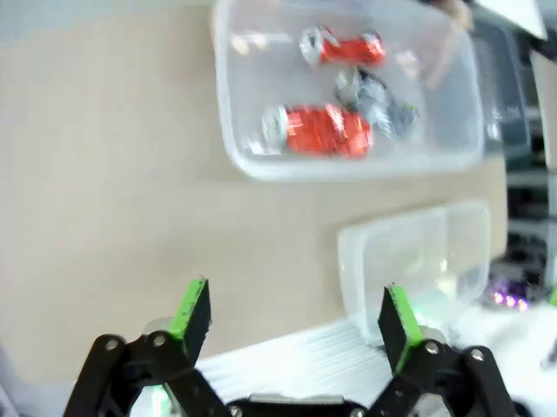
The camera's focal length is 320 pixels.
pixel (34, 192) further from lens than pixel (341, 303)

no

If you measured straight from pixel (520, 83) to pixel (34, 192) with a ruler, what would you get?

101.9 cm

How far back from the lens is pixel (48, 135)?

37.9 cm

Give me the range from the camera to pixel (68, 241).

40.5 cm

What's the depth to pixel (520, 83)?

56.1 cm

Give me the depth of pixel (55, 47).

36.2 cm

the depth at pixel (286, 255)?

51.9 cm

